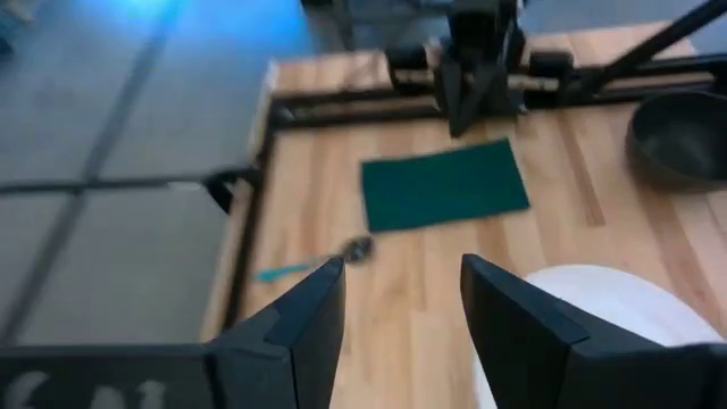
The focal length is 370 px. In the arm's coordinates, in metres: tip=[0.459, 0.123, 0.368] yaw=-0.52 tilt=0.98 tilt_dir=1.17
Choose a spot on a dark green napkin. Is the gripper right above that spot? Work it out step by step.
Dark green napkin: pixel (458, 185)
Going straight down, the gripper lands: below the picture
Offset right in the picture ≈ 0.066 m
Offset up in the picture ≈ 0.291 m
Picture right, in the arm's axes = (cos(yaw), sin(yaw)) = (cos(-0.52), sin(-0.52)) = (0.868, -0.497)
Picture up, in the arm's axes = (-sin(yaw), cos(yaw)) = (0.497, 0.868)
Move = offset right × picture right + offset up × picture up = 0.066 × (0.868, -0.497) + 0.291 × (0.497, 0.868) = (0.202, 0.220) m
Target = tip + move = (0.459, 0.123) + (0.202, 0.220) = (0.661, 0.343) m
Distance to move = √(0.202² + 0.220²) = 0.299 m
Lined up (within 0.02 m)? 0.299 ≥ 0.02, so no
